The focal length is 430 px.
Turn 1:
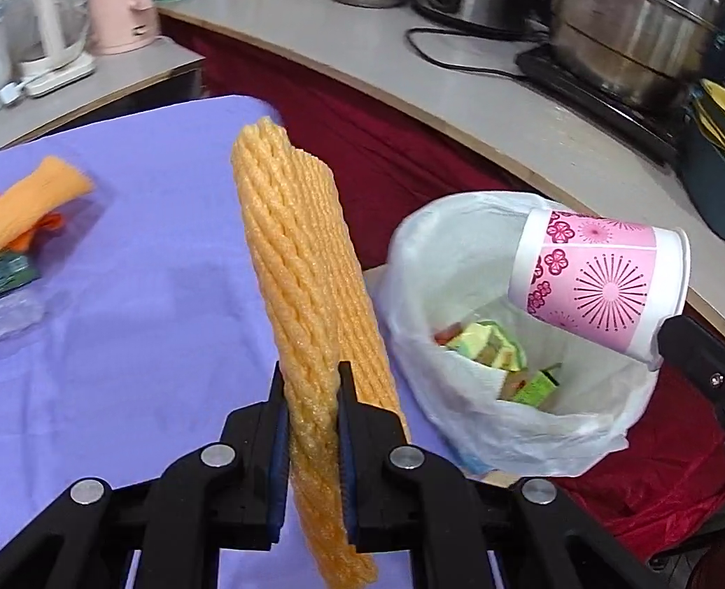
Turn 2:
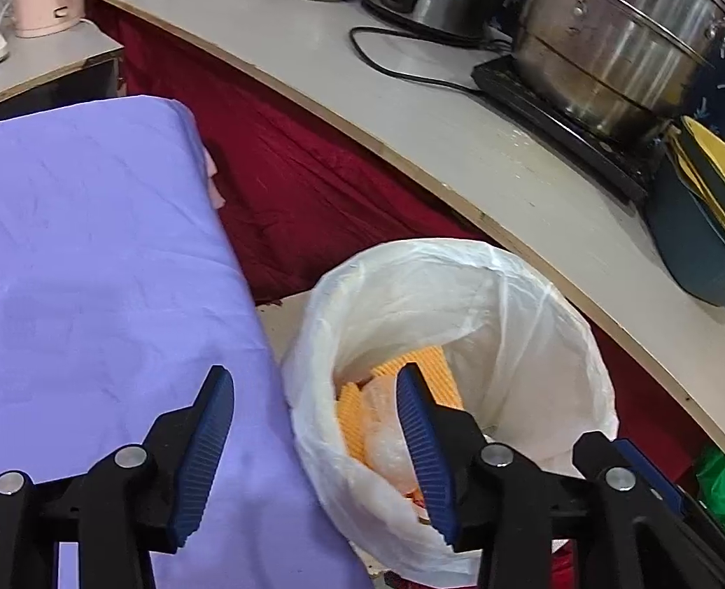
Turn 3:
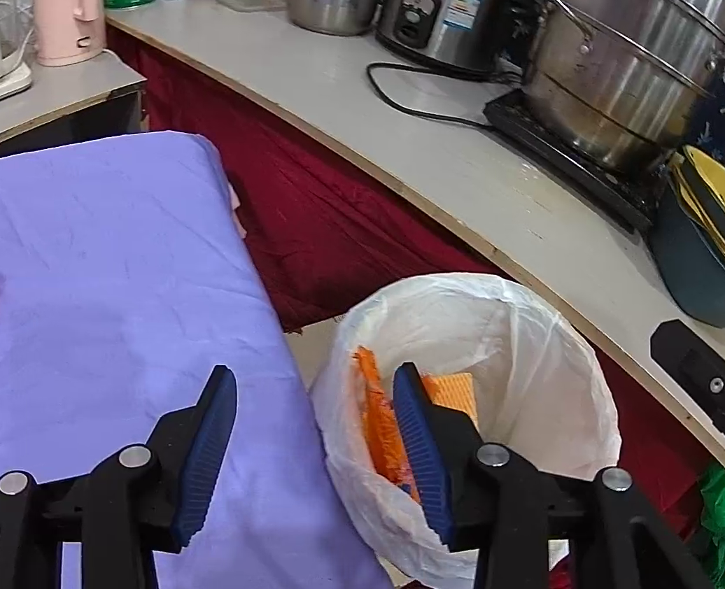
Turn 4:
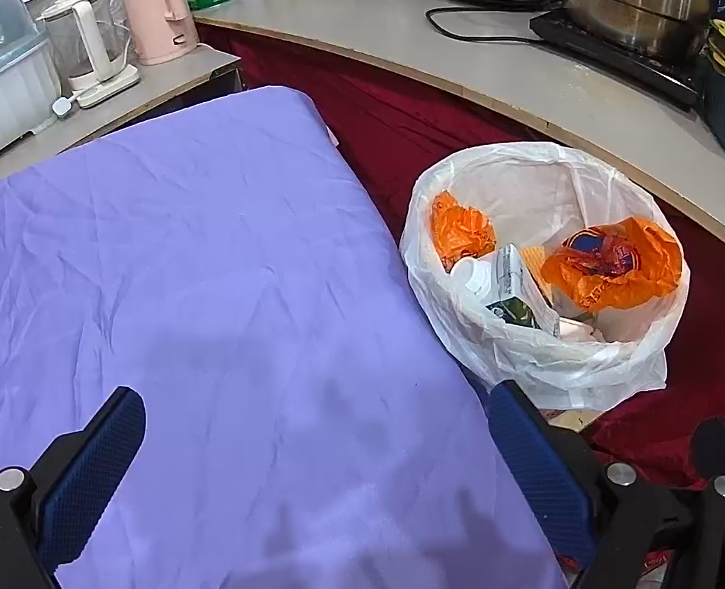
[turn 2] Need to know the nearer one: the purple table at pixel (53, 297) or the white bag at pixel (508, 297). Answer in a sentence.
Comparing the purple table at pixel (53, 297) and the white bag at pixel (508, 297), the smaller distance from the camera belongs to the purple table.
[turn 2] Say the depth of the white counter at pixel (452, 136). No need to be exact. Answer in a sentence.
In camera coordinates, the white counter at pixel (452, 136) has a depth of 44 centimeters.
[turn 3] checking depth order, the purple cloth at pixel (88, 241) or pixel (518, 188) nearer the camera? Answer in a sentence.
Between the purple cloth at pixel (88, 241) and pixel (518, 188), the one closer to the camera is the purple cloth at pixel (88, 241).
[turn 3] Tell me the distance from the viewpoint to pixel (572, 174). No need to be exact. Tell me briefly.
The camera's distance to pixel (572, 174) comes out to 50 centimeters.
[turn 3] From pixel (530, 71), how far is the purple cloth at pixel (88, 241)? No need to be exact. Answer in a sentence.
Taking depth into account, pixel (530, 71) and the purple cloth at pixel (88, 241) are 58 centimeters apart.
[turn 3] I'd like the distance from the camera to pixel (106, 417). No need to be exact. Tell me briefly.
The z-distance from the camera to pixel (106, 417) is 24 centimeters.
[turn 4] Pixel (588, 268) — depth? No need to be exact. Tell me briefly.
Pixel (588, 268) is at a depth of 35 centimeters.
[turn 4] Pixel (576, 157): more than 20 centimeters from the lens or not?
Yes.
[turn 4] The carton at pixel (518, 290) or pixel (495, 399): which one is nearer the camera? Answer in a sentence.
Of the two, the carton at pixel (518, 290) and pixel (495, 399), the one nearest the camera is pixel (495, 399).
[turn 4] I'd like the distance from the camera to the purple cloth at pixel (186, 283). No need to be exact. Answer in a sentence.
The z-distance from the camera to the purple cloth at pixel (186, 283) is 34 centimeters.
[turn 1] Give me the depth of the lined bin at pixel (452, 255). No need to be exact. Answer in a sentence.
Relative to the camera, the lined bin at pixel (452, 255) sits at a depth of 43 centimeters.
